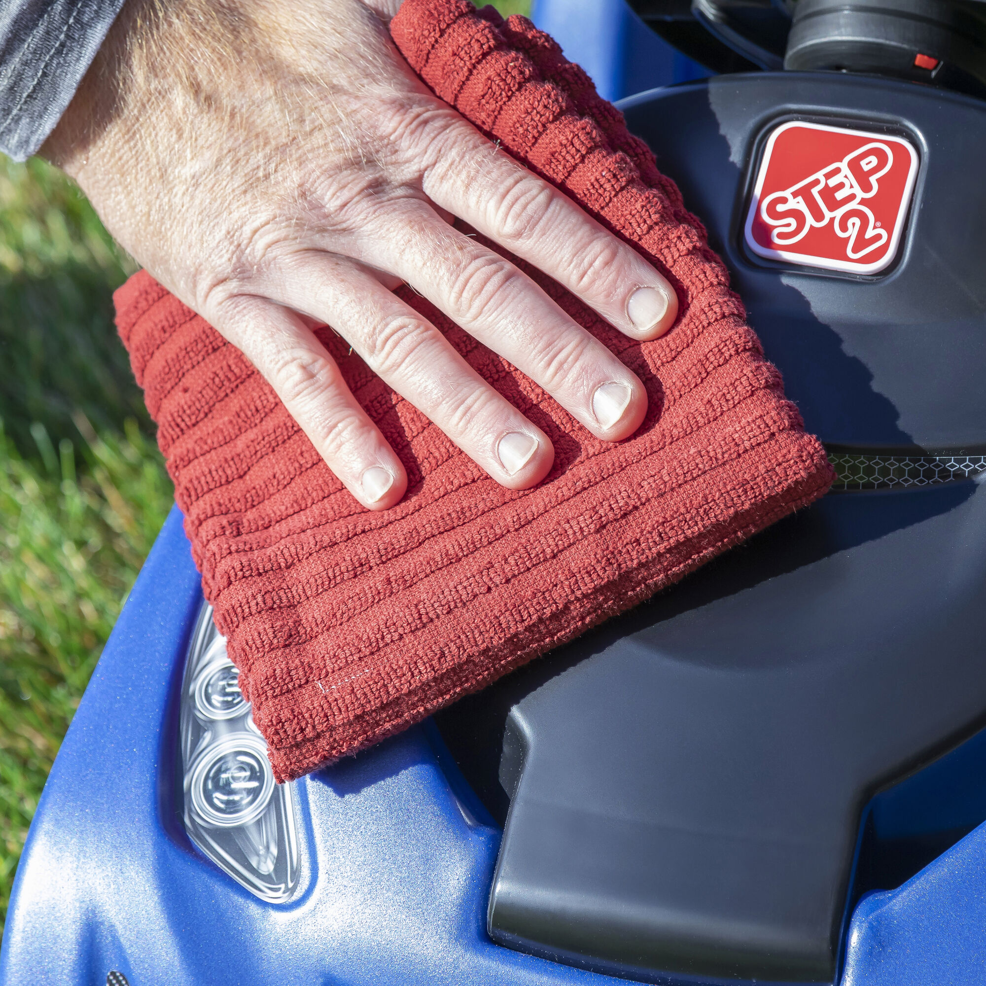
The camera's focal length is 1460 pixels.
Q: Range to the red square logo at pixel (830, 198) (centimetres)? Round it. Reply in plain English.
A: The distance from the camera to the red square logo at pixel (830, 198) is 49 centimetres.
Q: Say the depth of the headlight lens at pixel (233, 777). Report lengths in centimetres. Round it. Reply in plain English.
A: The z-distance from the camera to the headlight lens at pixel (233, 777) is 49 centimetres.
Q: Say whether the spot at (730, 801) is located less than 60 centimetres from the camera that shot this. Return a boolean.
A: true
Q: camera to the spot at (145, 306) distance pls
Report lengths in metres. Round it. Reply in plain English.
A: From the lens, the spot at (145, 306) is about 0.54 metres away.
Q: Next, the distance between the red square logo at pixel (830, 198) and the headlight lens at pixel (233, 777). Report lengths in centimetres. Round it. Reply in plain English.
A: Taking depth into account, the red square logo at pixel (830, 198) and the headlight lens at pixel (233, 777) are 28 centimetres apart.
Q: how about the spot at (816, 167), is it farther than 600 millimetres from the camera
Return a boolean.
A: false
